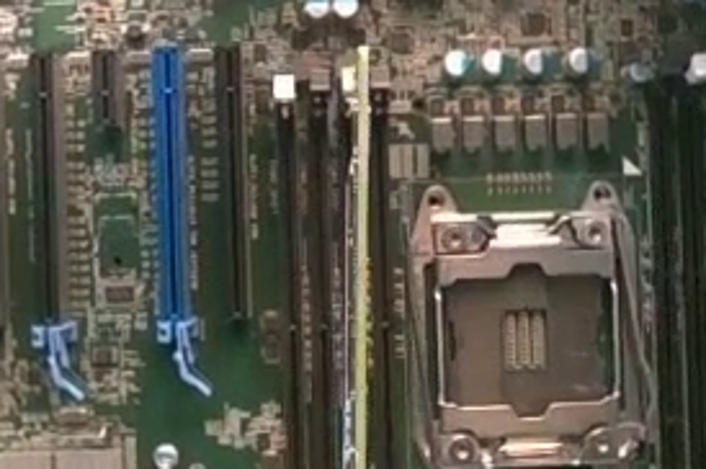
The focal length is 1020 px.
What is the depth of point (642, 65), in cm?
34.1
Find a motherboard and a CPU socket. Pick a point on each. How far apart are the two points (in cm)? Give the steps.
Motherboard: pixel (279, 240), depth ≈ 34.1 cm
CPU socket: pixel (532, 374), depth ≈ 33.8 cm
Offset in the image plane ≈ 9.5 cm
Depth offset = 34.1 − 33.8 = 0.3 cm
Straight-line distance = √(offset in the image plane² + depth offset²) = √(9.5² + 0.3²) = 9.5 cm
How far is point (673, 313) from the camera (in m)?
0.340
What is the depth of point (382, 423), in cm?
33.7
